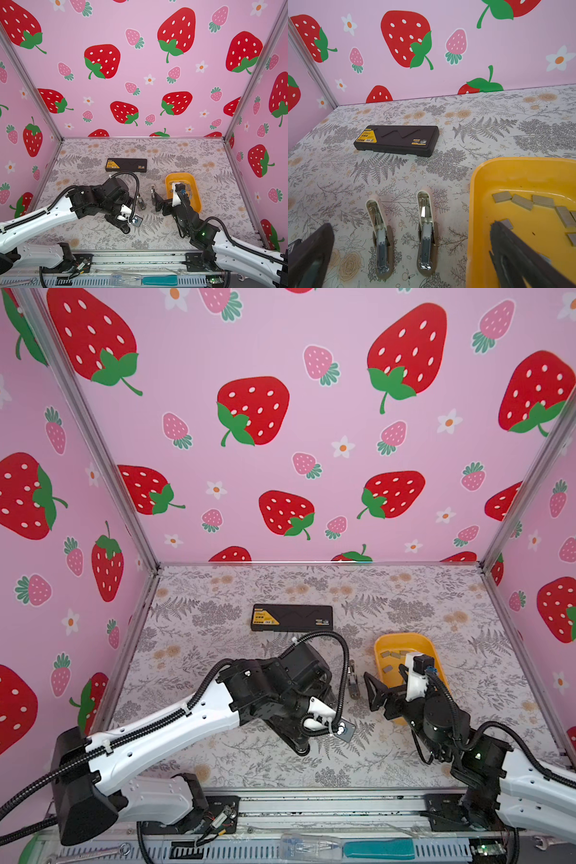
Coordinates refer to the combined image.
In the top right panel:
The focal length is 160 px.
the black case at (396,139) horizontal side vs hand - left
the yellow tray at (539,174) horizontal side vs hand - right
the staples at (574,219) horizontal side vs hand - right
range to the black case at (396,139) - 440 mm
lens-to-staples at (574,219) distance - 221 mm
